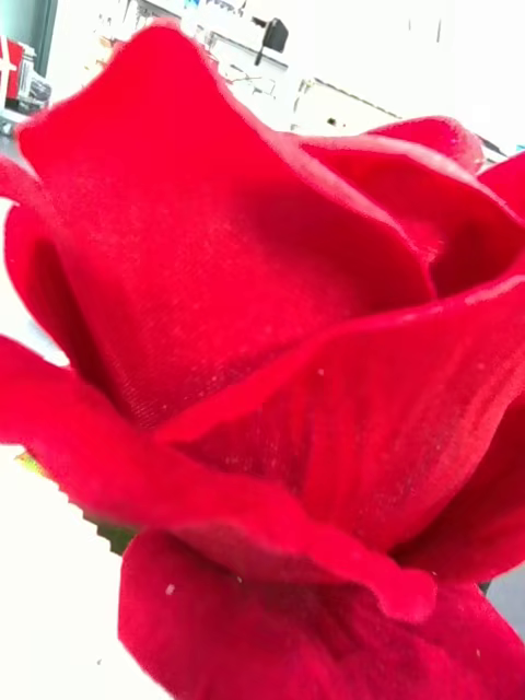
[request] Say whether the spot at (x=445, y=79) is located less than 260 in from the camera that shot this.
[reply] yep
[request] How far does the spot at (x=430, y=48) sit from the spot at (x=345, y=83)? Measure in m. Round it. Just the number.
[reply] 0.94
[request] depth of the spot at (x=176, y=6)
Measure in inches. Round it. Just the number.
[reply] 202
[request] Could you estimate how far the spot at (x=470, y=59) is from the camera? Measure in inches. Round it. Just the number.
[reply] 179
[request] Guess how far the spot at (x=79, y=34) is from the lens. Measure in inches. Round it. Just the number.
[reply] 219
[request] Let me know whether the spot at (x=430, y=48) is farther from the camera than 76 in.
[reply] yep
